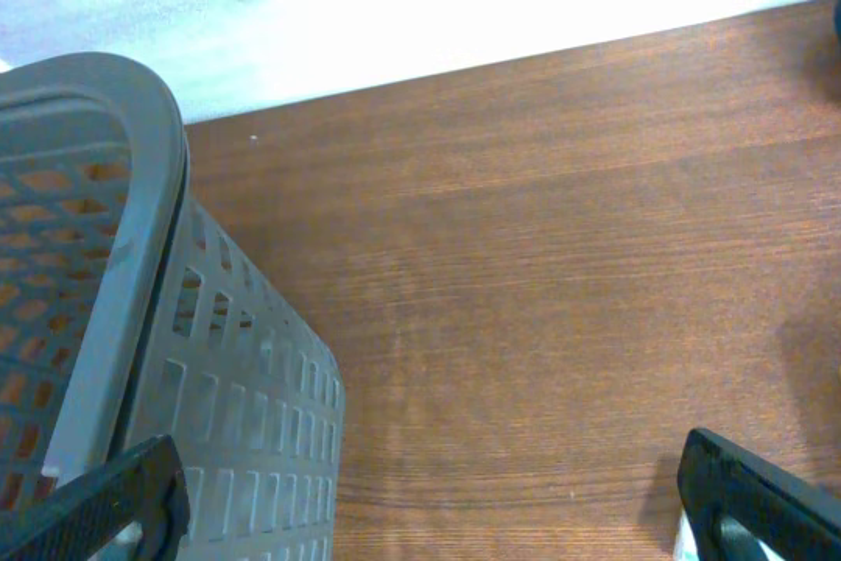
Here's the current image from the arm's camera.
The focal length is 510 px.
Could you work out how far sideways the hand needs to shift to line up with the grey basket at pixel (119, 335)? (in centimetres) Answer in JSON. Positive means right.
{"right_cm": -8.8}
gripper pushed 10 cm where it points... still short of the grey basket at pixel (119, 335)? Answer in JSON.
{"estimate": false}
